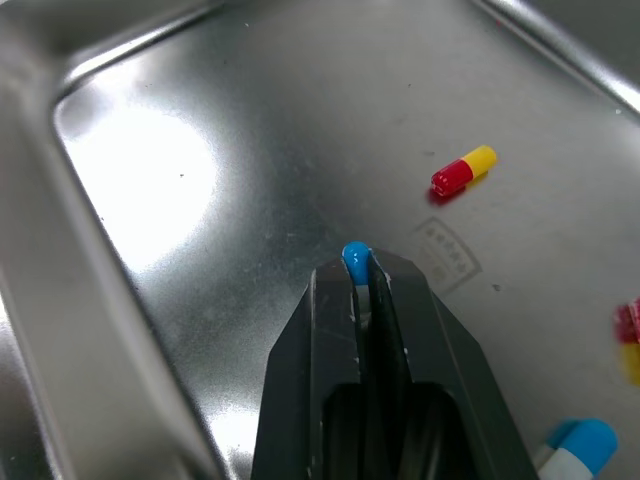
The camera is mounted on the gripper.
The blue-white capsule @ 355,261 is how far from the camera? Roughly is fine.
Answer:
10 centimeters
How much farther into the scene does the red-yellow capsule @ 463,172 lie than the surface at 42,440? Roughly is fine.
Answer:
3 centimeters
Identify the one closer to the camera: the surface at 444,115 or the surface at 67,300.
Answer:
the surface at 67,300
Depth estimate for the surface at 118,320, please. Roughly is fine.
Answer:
10 centimeters
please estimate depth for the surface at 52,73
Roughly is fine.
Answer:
14 centimeters
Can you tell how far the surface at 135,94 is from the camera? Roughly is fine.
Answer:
14 centimeters
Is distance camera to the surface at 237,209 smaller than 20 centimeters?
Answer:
yes
